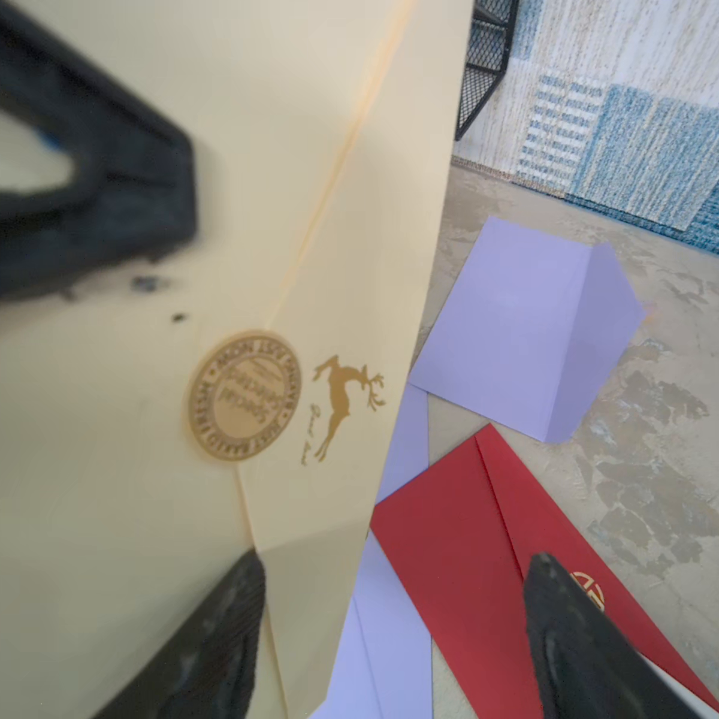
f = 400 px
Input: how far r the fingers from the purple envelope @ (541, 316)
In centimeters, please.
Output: 31.2 centimeters
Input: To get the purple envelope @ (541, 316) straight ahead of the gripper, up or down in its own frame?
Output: down
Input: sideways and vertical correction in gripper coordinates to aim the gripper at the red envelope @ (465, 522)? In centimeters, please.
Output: 4.4 centimeters right, 12.1 centimeters down
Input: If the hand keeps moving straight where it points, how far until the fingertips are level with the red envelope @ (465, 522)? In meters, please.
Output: 0.129 meters
